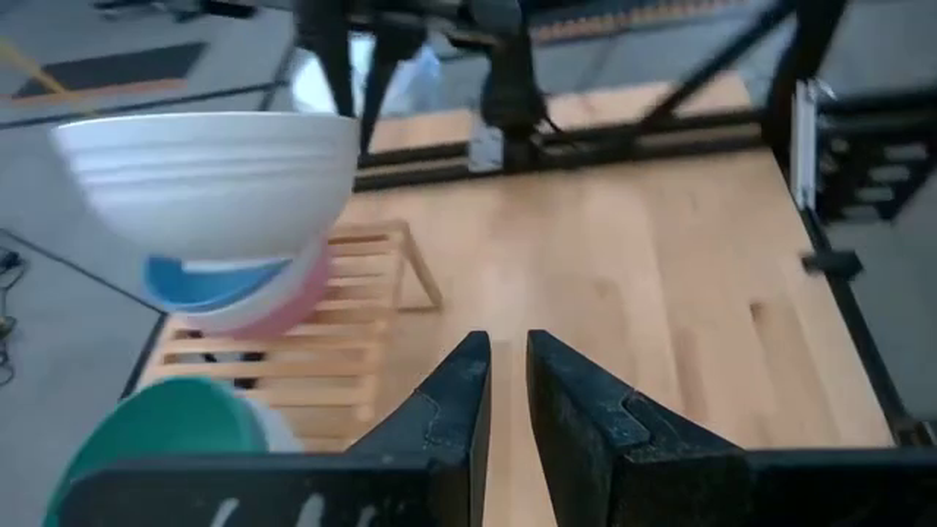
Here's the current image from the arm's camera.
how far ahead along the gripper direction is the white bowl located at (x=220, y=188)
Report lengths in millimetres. 106 millimetres ahead.
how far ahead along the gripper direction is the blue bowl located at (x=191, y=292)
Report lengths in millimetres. 281 millimetres ahead.
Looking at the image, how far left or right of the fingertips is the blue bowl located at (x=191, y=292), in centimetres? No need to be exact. 26 centimetres left, approximately.
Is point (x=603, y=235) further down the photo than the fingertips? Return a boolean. False.
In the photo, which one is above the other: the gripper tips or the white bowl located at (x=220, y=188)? In the photo, the white bowl located at (x=220, y=188) is above the gripper tips.
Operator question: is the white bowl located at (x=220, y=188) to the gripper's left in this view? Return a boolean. True
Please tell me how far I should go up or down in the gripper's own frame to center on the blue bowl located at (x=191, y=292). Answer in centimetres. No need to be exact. The gripper should go 10 centimetres down.
